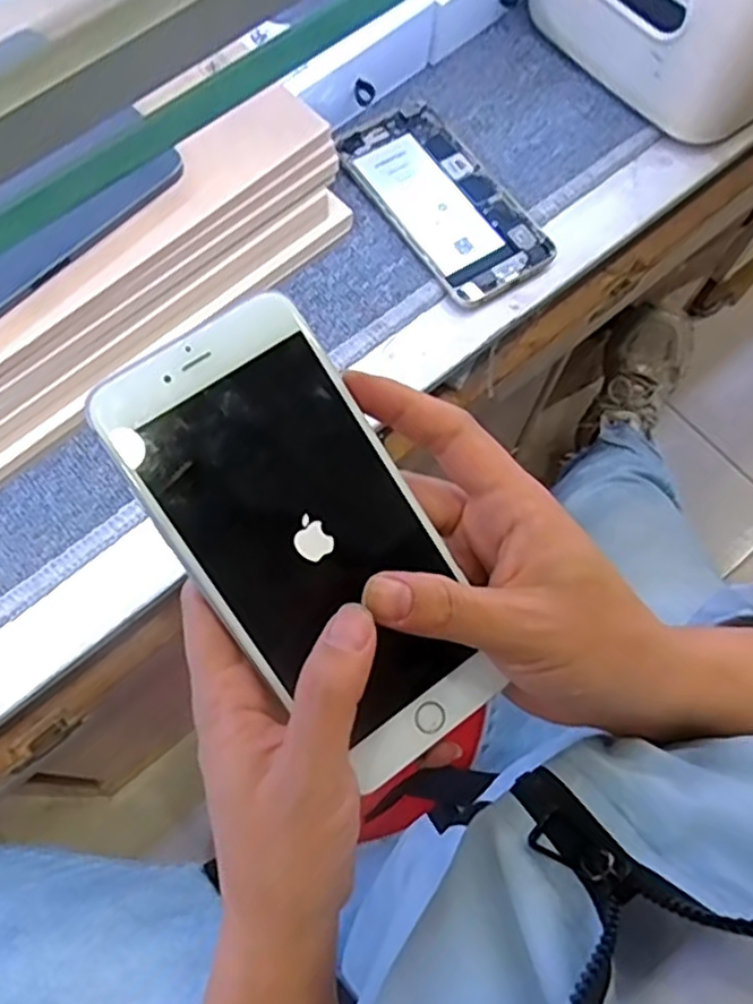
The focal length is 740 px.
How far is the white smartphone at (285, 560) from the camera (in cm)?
23.6
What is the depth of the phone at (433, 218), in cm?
48.3
